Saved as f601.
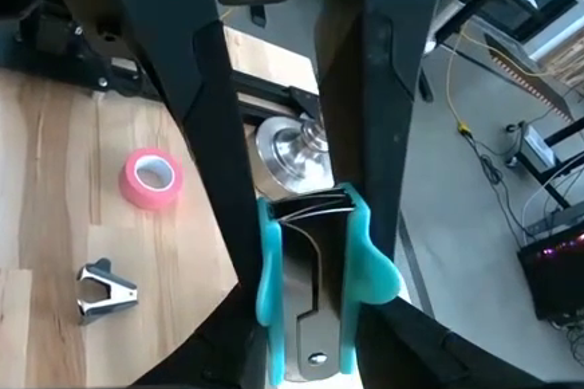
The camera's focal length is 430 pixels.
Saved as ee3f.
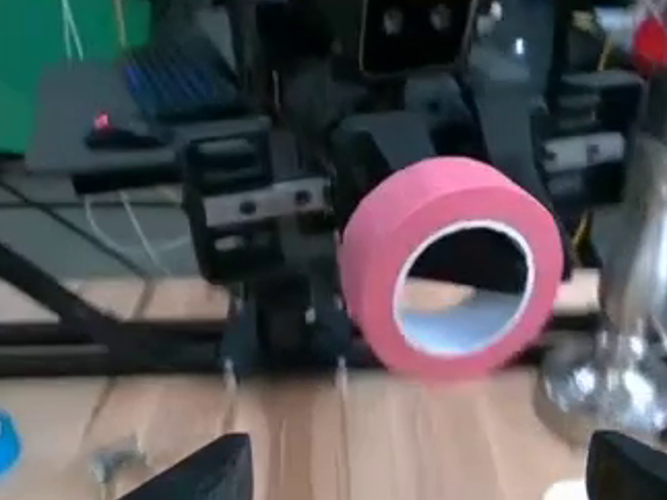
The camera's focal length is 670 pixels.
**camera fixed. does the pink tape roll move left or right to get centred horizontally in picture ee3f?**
Left

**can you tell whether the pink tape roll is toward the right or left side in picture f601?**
Left

